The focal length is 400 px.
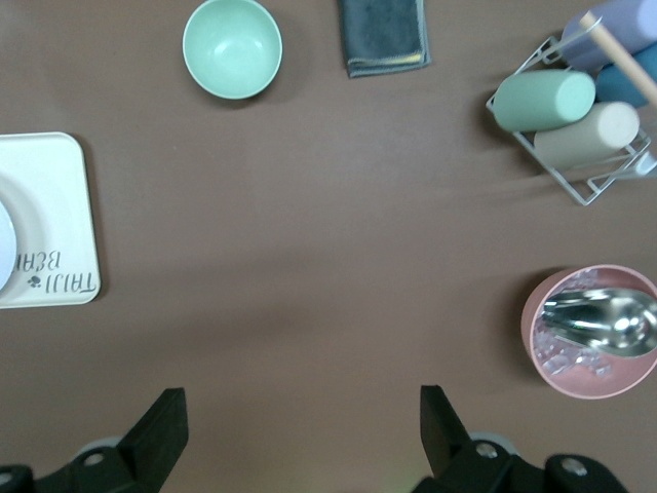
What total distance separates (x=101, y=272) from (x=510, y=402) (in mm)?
709

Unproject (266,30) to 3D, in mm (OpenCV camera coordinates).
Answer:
(-91, -308, 558)

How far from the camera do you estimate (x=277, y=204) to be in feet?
2.038

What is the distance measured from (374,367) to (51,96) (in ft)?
2.156

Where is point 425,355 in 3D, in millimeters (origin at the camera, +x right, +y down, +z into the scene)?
(156, 178, 655)

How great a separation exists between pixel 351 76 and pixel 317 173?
15.1cm

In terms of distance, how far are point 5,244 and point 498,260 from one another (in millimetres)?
785

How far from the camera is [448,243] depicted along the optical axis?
630 mm

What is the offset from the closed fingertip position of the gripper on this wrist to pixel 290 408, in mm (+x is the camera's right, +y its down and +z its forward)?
(-58, 210, 504)

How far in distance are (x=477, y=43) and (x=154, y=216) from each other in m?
0.559

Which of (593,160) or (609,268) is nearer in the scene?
(593,160)

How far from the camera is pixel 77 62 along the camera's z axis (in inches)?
23.23

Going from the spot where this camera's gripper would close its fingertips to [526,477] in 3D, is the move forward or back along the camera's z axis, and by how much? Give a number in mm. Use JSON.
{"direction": "back", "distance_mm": 64}

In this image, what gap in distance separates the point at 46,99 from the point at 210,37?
27.3 cm

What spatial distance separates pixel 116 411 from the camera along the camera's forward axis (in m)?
0.667

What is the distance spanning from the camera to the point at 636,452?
67.6 cm

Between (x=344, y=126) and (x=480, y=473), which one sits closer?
(x=480, y=473)

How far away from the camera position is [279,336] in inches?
25.60

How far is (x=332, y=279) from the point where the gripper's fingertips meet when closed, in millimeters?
474

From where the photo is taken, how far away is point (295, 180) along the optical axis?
61.6 cm

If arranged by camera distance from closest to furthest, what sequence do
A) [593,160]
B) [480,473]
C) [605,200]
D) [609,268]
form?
[480,473] → [593,160] → [609,268] → [605,200]

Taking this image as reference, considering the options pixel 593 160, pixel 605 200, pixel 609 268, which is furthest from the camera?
pixel 605 200

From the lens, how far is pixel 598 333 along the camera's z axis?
0.581 meters

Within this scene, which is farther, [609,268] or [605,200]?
[605,200]

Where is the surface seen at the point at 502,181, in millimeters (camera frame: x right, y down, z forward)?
(267, -104, 616)

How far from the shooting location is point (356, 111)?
1.973ft

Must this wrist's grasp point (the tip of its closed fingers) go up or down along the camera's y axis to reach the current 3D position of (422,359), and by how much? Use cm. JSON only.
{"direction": "down", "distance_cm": 12.5}
